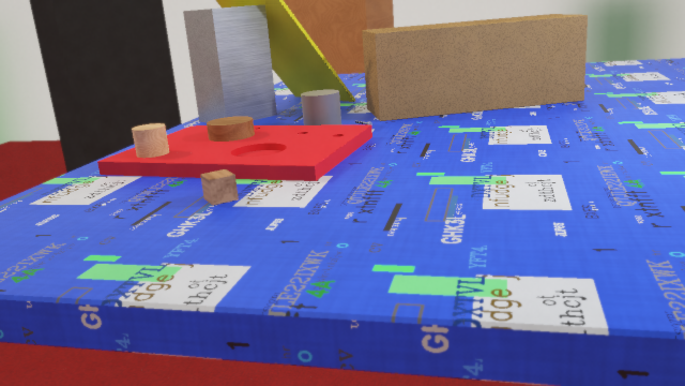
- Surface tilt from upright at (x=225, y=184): 0°
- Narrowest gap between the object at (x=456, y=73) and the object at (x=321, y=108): 4.6 cm
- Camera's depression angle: 18°
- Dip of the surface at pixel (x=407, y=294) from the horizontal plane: 0°
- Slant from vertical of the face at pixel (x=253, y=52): 0°
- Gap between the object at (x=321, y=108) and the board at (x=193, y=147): 1.9 cm
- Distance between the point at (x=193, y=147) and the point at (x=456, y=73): 31.0 cm
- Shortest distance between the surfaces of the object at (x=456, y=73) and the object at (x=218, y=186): 27.6 cm
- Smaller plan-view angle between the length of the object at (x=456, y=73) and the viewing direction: 84°
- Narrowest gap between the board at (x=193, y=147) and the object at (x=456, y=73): 7.9 cm
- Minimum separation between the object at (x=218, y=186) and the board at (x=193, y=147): 3.9 cm
